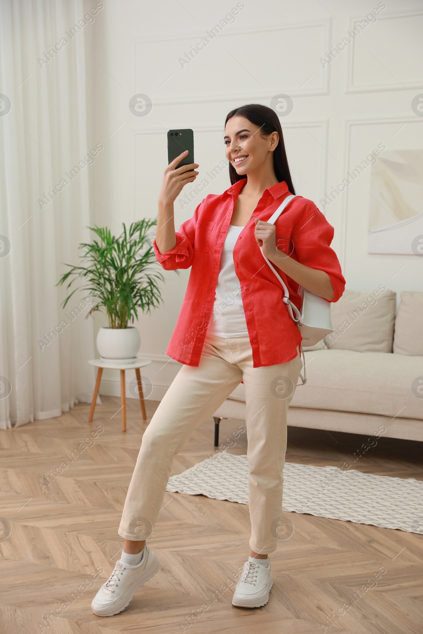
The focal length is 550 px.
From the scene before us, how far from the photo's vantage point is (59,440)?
3365 millimetres

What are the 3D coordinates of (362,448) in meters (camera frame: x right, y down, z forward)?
(0.91, 0.80, 3.35)

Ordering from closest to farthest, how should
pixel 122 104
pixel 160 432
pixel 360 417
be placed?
pixel 160 432 < pixel 360 417 < pixel 122 104

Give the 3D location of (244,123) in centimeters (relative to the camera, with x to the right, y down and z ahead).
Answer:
(9, -55, 156)

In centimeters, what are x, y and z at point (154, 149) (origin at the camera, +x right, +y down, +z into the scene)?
(-44, -130, 430)

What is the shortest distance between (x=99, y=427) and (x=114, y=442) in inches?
13.7

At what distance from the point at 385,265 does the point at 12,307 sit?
8.31 ft

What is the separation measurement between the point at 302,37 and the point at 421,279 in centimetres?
185

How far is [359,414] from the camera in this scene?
3002mm

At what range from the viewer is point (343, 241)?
3922 mm

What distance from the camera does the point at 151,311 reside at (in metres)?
4.42

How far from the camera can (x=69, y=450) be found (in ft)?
10.4

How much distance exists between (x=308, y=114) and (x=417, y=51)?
30.5 inches

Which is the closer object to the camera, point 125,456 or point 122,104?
point 125,456

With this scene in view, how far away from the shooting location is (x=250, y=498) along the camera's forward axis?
66.1 inches

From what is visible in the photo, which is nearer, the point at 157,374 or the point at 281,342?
the point at 281,342

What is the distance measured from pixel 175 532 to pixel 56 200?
2642mm

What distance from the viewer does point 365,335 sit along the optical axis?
11.6ft

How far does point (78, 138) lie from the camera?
420 cm

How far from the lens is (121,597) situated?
1603mm

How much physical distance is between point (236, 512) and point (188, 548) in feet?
1.30

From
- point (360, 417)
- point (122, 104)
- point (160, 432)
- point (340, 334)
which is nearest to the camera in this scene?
point (160, 432)
